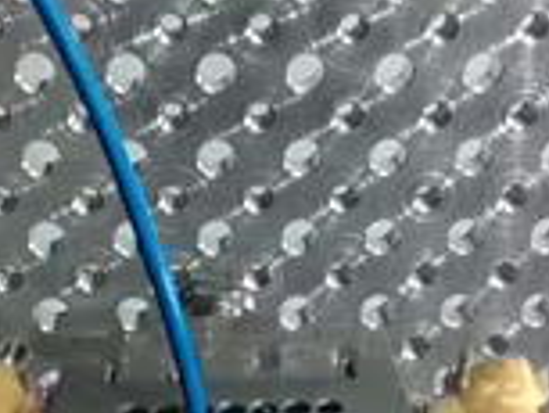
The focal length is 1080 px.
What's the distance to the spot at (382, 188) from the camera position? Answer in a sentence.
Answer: In this image, the depth of the spot at (382, 188) is roughly 0.251 m.
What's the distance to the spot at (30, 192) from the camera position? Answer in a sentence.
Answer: In this image, the depth of the spot at (30, 192) is roughly 0.244 m.
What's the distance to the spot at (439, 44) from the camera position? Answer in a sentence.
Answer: In this image, the depth of the spot at (439, 44) is roughly 0.240 m.
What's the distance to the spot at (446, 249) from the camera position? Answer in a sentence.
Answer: In this image, the depth of the spot at (446, 249) is roughly 0.258 m.
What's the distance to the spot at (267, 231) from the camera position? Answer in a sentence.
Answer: In this image, the depth of the spot at (267, 231) is roughly 0.252 m.
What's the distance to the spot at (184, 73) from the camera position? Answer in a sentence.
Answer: In this image, the depth of the spot at (184, 73) is roughly 0.237 m.
